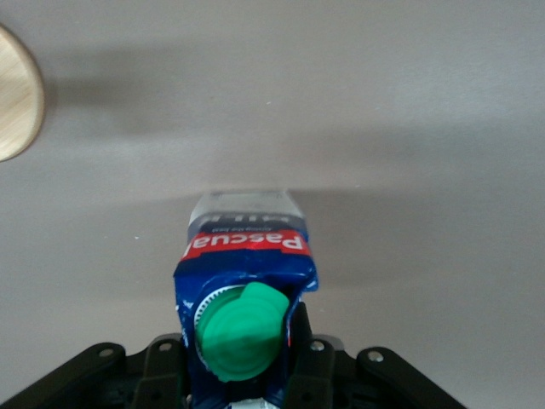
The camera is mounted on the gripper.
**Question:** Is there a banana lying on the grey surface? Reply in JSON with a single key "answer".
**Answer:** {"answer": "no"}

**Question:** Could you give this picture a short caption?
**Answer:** Robot gripper holding a Pascual carton

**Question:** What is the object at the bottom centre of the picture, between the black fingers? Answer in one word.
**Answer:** Carton

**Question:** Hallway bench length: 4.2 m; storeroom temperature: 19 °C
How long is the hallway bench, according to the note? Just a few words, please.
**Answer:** 4.2 m

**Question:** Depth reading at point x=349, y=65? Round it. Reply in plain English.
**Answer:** 0.28 metres or so.

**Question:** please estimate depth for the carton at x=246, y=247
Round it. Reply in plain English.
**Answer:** 0.13 metres or so.

